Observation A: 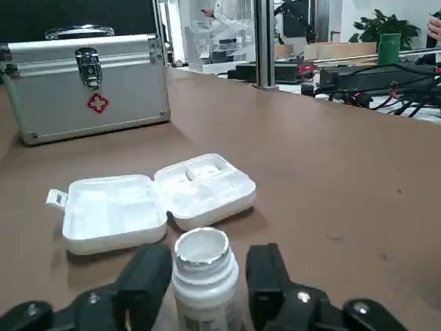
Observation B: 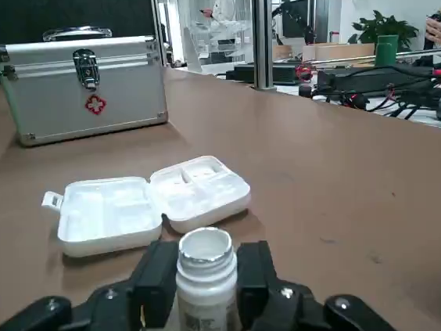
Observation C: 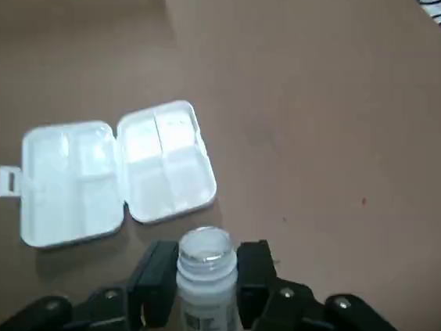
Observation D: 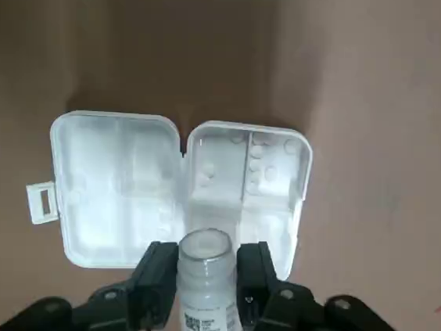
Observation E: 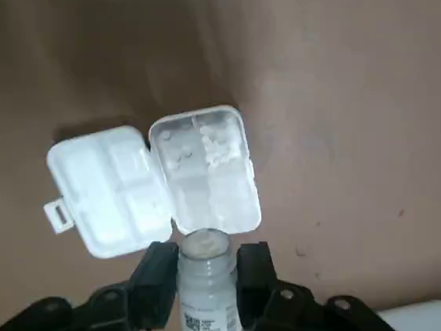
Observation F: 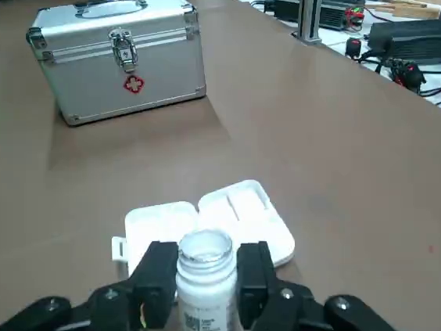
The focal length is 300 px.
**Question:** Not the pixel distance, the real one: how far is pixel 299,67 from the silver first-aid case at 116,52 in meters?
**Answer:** The segment joining pixel 299,67 and the silver first-aid case at 116,52 has a length of 0.38 m.

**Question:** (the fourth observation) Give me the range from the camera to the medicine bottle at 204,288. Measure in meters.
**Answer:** From the lens, the medicine bottle at 204,288 is about 0.12 m away.

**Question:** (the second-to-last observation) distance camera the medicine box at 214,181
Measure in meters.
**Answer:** The medicine box at 214,181 is at a depth of 0.25 m.

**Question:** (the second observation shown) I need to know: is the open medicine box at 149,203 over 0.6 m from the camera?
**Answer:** Nope

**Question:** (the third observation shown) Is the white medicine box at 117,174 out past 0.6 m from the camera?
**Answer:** Nope

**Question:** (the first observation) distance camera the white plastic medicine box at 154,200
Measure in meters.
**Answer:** The range from the camera to the white plastic medicine box at 154,200 is 0.27 m.

